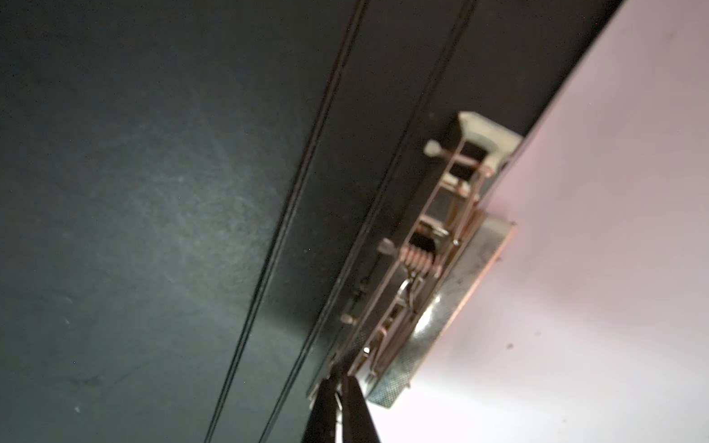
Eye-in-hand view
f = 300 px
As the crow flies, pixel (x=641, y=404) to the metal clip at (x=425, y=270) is 3.8 inches.
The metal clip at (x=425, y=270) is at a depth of 3.3 inches.
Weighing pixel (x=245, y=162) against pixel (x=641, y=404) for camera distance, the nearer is pixel (x=245, y=162).
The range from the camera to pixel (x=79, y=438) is 4.4 inches.
